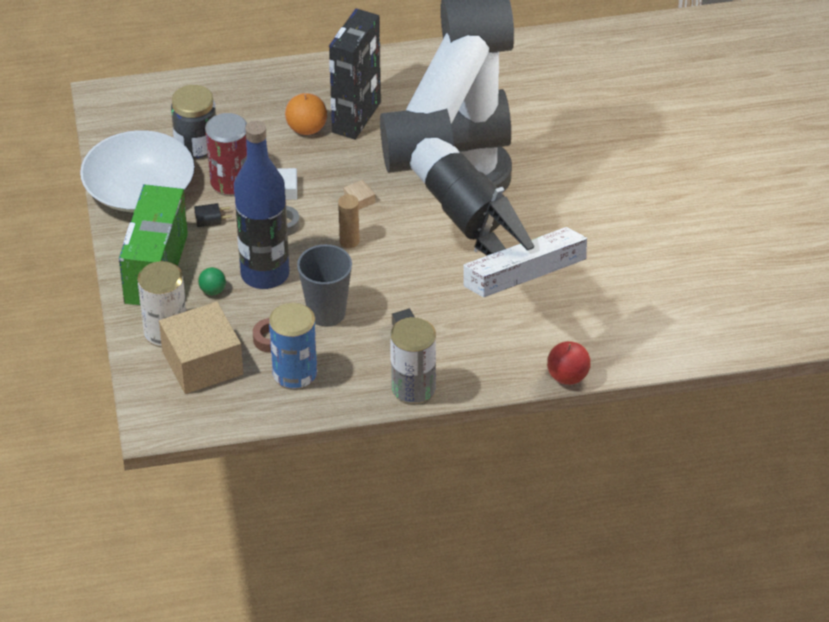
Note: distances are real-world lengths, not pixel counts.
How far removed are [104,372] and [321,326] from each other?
37.41 inches

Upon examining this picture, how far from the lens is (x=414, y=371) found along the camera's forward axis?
3841mm

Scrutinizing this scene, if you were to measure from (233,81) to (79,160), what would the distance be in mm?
929

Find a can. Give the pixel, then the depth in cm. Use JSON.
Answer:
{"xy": [225, 150], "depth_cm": 412.5}

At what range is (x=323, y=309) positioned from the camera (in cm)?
397.0

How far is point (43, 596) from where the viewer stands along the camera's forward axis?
4.50 metres

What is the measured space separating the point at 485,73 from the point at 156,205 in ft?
1.76

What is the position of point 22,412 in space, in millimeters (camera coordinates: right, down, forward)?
(-706, 183, 4784)

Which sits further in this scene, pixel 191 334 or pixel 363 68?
pixel 363 68

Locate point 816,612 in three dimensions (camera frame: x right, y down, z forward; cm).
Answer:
(67.6, 50.6, 447.2)

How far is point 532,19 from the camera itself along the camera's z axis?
18.117 feet

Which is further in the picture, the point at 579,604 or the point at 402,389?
the point at 579,604

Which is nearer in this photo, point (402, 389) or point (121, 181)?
point (402, 389)

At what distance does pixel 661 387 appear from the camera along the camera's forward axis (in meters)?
3.93

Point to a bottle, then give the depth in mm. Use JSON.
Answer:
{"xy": [261, 215], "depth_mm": 3943}

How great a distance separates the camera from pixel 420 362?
3830 millimetres

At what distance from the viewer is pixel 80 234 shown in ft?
16.71

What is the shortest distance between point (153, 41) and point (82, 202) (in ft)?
1.59

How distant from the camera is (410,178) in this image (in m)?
4.22
